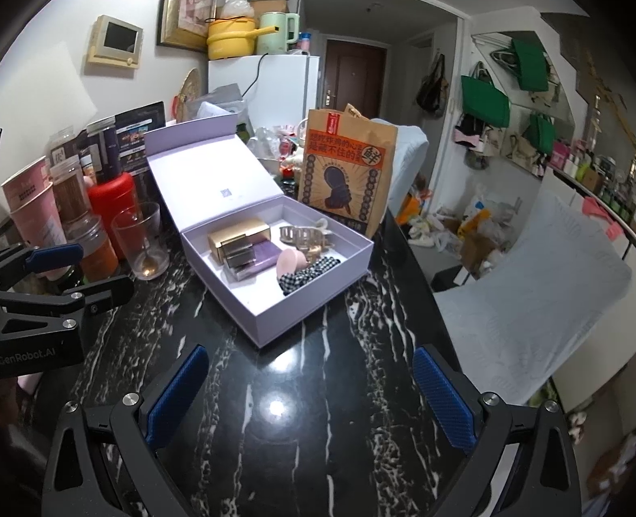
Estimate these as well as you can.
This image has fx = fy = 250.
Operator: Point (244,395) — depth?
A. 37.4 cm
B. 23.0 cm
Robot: B
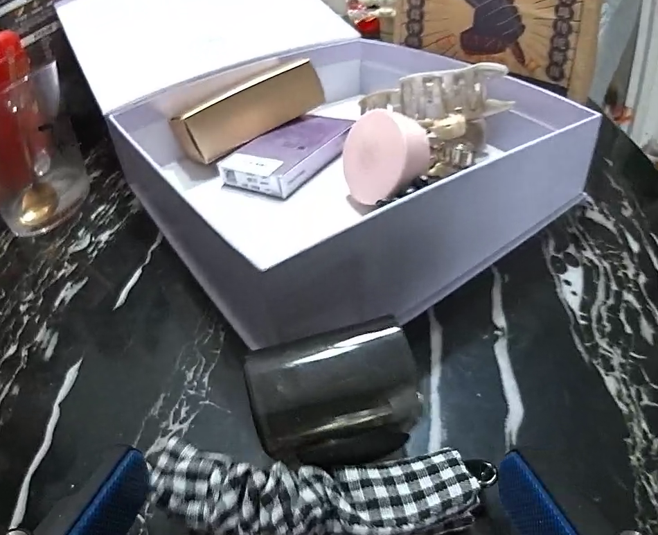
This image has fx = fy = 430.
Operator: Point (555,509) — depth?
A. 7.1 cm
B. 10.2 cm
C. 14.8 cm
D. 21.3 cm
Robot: A
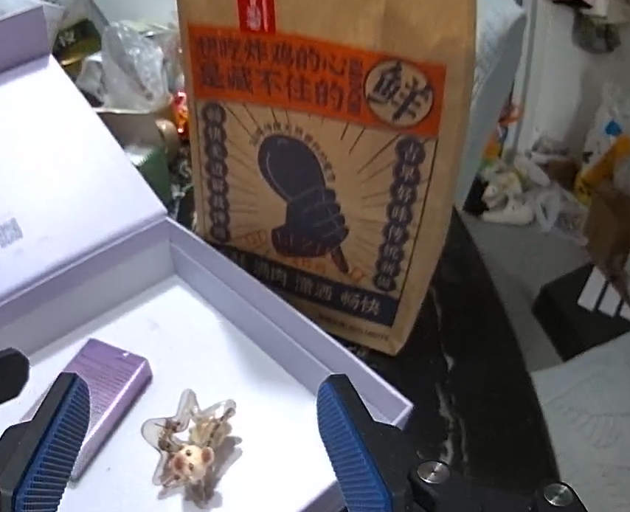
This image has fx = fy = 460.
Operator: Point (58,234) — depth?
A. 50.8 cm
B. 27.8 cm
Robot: B
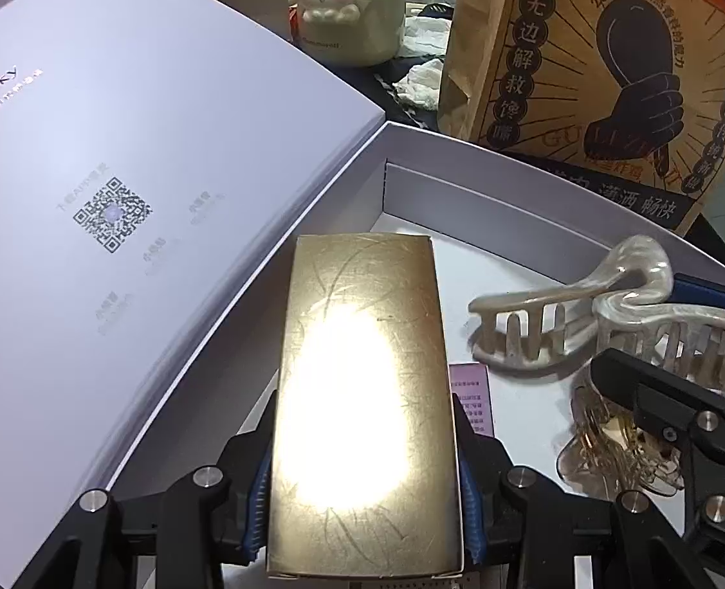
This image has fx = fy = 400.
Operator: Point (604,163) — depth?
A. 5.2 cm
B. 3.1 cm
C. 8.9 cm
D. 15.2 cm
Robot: D
